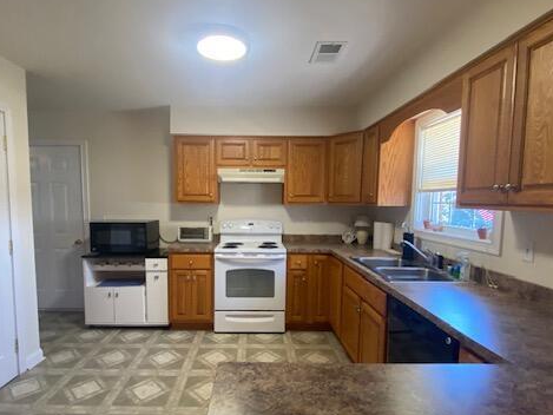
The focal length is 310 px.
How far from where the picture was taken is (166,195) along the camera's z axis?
3.75 m

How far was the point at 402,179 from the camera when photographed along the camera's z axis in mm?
3105

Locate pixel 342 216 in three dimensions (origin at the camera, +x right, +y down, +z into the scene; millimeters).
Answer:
(798, 128, 3941)

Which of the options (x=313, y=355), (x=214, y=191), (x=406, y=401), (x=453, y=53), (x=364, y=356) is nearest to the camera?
(x=406, y=401)

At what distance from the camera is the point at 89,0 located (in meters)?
1.66

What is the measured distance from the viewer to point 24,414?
1.81 meters

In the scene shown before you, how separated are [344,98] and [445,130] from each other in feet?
3.51

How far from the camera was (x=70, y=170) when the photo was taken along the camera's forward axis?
11.8 feet

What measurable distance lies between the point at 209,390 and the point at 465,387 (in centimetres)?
183

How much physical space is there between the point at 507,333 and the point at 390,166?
1.95 meters

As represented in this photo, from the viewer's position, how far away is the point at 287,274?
329 cm

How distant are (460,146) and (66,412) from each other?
2917 millimetres

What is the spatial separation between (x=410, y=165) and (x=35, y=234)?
166 inches

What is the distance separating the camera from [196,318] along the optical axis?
3.20 metres

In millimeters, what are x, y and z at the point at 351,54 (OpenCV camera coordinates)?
(526, -1079, 2373)

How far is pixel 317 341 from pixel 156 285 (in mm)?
1769

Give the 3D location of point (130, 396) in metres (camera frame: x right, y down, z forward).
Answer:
(-1.05, 1.35, 2.06)

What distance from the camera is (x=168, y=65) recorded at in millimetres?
2467

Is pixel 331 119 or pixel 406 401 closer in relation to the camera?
pixel 406 401

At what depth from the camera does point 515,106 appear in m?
1.48

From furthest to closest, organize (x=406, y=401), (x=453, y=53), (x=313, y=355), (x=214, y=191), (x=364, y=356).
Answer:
(x=214, y=191)
(x=313, y=355)
(x=364, y=356)
(x=453, y=53)
(x=406, y=401)

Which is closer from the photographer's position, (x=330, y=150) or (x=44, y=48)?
(x=44, y=48)

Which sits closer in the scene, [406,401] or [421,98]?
[406,401]
